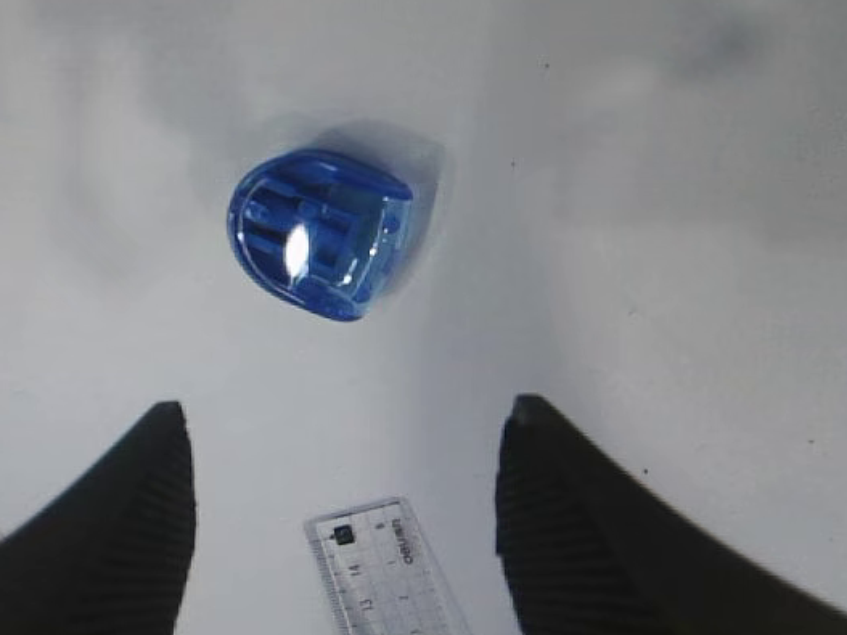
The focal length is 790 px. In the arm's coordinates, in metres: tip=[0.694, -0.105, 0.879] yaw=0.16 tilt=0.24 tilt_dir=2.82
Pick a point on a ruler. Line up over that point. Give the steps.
Ruler: at (396, 608)
Going straight down, the gripper lands at: (396, 274)
Gap right in the image ≈ 0.002 m
Gap up in the image ≈ -0.096 m
Image right, in the arm's axes = (cos(yaw), sin(yaw)) = (cos(0.16), sin(0.16)) = (0.987, 0.159)
Image up, in the arm's axes = (-sin(yaw), cos(yaw)) = (-0.159, 0.987)
Move = gap right · image right + gap up · image up = 0.002 · (0.987, 0.159) + (-0.096) · (-0.159, 0.987) = (0.017, -0.094) m
New position = tip + move = (0.694, -0.105) + (0.017, -0.094) = (0.711, -0.199) m
Distance to move = √(0.017² + (-0.094)²) = 0.096 m
Lined up to begin with (within 0.02 m)? 0.096 ≥ 0.02, so no
